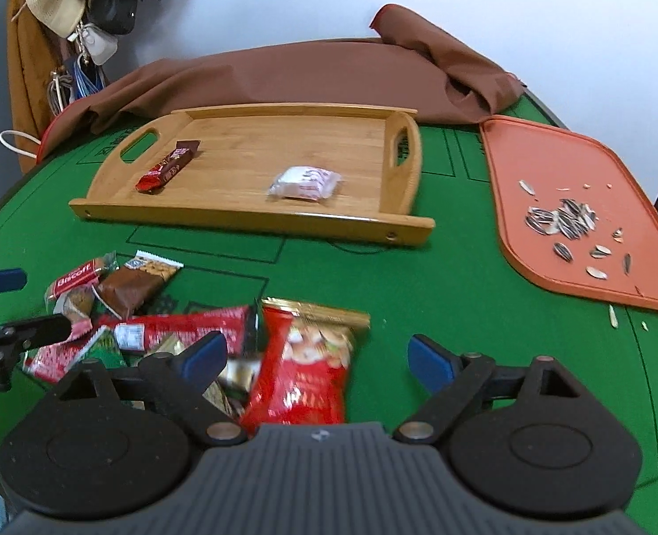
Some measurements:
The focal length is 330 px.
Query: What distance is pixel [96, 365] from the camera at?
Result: 74 mm.
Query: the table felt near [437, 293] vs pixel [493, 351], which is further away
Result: The table felt near [437, 293].
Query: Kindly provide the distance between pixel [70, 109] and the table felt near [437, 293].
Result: 676 mm.
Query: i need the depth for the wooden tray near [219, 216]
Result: 264 mm.
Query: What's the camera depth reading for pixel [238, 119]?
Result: 434 mm.
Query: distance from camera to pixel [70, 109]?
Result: 425 mm.
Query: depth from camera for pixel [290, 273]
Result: 245 mm.
